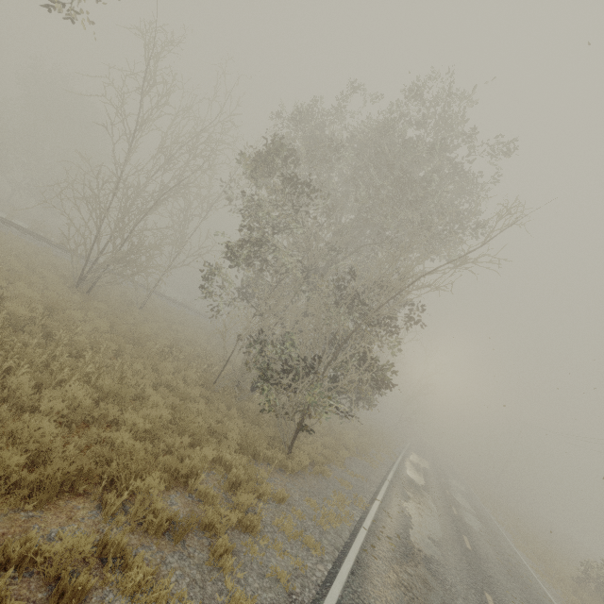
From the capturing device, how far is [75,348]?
29.0 ft

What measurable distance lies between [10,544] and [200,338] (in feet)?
67.3

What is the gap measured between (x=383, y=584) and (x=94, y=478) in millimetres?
6270

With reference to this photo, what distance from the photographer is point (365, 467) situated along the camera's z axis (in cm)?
1602

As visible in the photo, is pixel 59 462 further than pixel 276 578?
No

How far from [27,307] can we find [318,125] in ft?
50.7

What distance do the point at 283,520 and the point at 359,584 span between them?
192 centimetres

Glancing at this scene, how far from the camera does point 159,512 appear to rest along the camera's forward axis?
484 centimetres

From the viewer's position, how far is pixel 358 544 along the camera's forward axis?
25.0 ft

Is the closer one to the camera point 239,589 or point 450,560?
point 239,589

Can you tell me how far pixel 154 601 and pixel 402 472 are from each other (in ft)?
62.5

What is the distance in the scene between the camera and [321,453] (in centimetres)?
1337

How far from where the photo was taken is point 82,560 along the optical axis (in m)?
3.41

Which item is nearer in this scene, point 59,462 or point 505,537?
point 59,462

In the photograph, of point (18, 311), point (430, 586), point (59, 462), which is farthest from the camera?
point (18, 311)

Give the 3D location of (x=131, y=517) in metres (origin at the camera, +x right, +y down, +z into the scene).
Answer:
(-2.64, 3.34, 4.67)

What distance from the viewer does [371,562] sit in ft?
23.4

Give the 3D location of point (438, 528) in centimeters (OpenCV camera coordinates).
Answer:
(548, 912, 1213)

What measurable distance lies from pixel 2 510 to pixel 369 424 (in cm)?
3417

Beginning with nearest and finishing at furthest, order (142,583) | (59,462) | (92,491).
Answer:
(142,583) → (59,462) → (92,491)

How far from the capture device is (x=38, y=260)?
17.2 meters
